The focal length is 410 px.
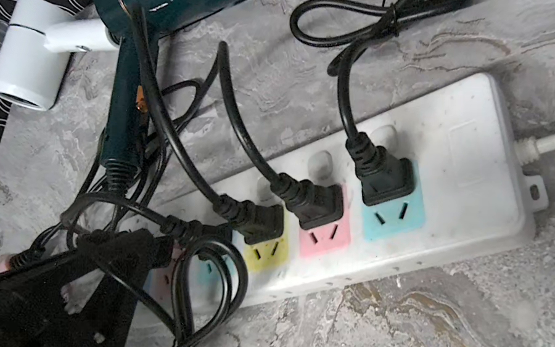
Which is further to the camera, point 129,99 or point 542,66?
point 129,99

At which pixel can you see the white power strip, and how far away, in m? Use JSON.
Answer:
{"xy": [464, 159], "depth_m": 0.181}

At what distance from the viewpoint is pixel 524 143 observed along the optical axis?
0.182 m

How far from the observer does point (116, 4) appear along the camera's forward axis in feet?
1.424

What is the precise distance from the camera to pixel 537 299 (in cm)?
16.6

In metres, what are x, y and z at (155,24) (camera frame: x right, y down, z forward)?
(-0.106, -0.127, 0.426)

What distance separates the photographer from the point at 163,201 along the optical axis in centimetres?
38.7

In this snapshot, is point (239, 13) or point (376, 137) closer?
point (376, 137)

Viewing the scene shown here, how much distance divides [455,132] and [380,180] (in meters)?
0.042

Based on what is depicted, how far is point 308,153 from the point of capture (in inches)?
9.73

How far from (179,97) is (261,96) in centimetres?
11.2

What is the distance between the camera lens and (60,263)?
25.6 centimetres

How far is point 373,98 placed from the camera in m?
0.266

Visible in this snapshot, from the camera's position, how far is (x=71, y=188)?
0.509m

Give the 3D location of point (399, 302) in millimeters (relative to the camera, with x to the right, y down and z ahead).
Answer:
(66, 65, 212)

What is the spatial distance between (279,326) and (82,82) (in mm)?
437

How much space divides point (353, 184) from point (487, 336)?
0.322 feet

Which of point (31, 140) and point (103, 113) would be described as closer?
point (103, 113)
